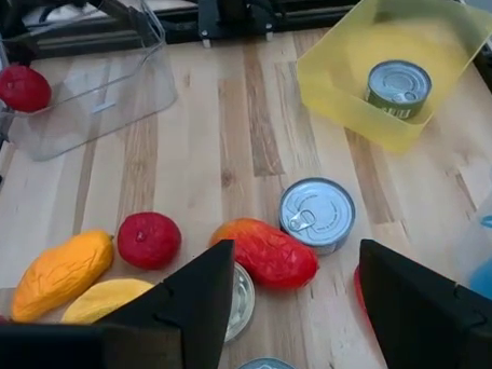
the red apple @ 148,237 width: 6.6 cm
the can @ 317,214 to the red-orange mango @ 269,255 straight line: 8.1 cm
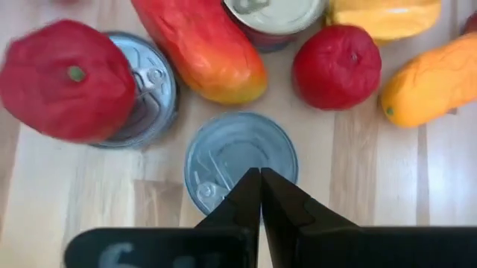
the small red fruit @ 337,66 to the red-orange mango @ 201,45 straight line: 9.6 cm
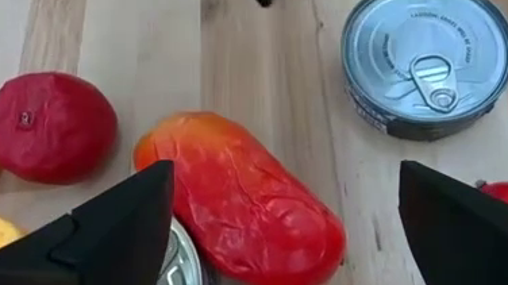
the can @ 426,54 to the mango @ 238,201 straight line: 12.1 cm
